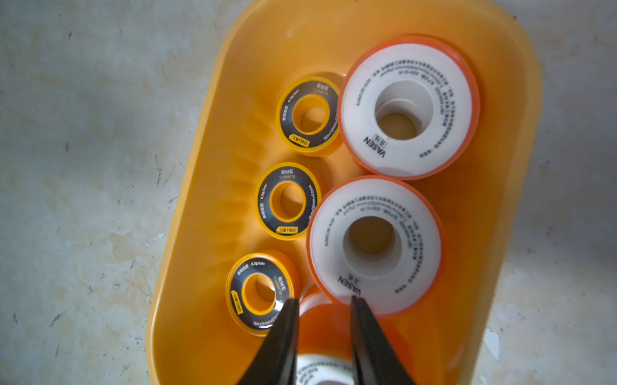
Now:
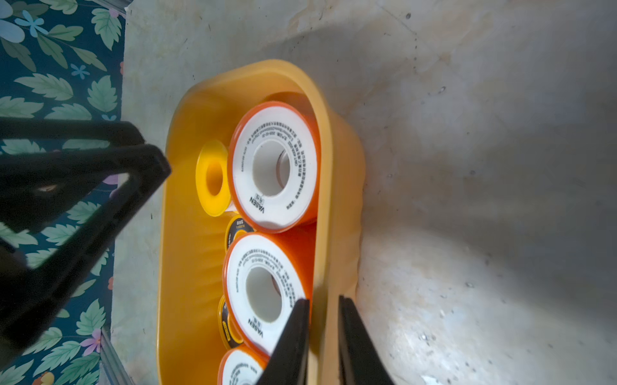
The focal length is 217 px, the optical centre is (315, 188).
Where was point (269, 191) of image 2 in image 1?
[387, 135]
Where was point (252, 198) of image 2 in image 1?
[367, 139]
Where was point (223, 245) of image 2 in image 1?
[251, 198]
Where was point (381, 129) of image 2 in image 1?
hidden
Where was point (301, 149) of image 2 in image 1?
[451, 99]
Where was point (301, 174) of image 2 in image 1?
[446, 124]
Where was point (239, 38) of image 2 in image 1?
out of view
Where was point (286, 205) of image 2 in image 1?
[420, 153]
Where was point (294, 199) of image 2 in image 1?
[432, 148]
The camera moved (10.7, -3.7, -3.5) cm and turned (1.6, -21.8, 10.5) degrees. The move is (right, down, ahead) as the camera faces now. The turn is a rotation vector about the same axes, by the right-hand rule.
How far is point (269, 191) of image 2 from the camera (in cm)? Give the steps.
Same point in image 1: (387, 135)
Lens distortion: small
Without the rotation = (387, 135) rotated by (-1.6, 21.8, -10.5) degrees = (482, 107)
Shift in x = 482 − 269 = 213 px
Pixels from centre = 482 − 315 = 167 px
Depth = (focal length × move right − pixels from centre × move ahead) ÷ shift = (217 × 10.7 − 167 × (-3.5)) ÷ 213 = (2321.9 − (-584.5)) ÷ 213 = 2906.4 ÷ 213 = 13.6 cm
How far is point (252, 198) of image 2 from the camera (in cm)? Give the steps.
Same point in image 1: (367, 139)
Lens distortion: small
Without the rotation = (367, 139) rotated by (-1.6, 21.8, -10.5) degrees = (455, 119)
Shift in x = 455 − 252 = 203 px
Pixels from centre = 455 − 315 = 140 px
Depth = (focal length × move right − pixels from centre × move ahead) ÷ shift = (217 × 10.7 − 140 × (-3.5)) ÷ 203 = (2321.9 − (-490)) ÷ 203 = 2811.9 ÷ 203 = 13.9 cm
